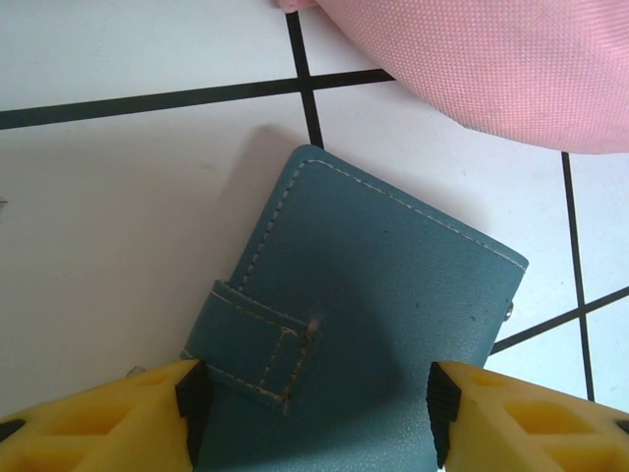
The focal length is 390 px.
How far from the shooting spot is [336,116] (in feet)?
0.37

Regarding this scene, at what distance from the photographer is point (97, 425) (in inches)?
2.80

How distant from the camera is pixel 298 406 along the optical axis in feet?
0.32

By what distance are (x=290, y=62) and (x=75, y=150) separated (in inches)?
2.36

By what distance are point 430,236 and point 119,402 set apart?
8.4 cm

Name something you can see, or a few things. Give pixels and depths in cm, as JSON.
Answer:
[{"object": "wallet", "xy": [393, 285], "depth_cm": 10.5}]

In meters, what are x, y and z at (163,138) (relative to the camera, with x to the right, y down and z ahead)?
(-0.038, -0.025, 0.098)

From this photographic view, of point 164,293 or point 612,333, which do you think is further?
point 612,333

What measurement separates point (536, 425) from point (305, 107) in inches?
3.65

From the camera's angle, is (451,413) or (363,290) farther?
(363,290)

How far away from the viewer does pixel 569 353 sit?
15.4 cm

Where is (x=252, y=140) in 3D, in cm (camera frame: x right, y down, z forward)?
(-1.6, -2.7, 10.6)

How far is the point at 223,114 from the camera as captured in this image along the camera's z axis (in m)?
0.10

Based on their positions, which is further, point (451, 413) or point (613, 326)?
point (613, 326)

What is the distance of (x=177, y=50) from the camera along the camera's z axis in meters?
0.10

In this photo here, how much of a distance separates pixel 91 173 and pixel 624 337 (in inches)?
8.19

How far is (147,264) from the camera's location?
3.90 inches

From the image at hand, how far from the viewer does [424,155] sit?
12.4 centimetres
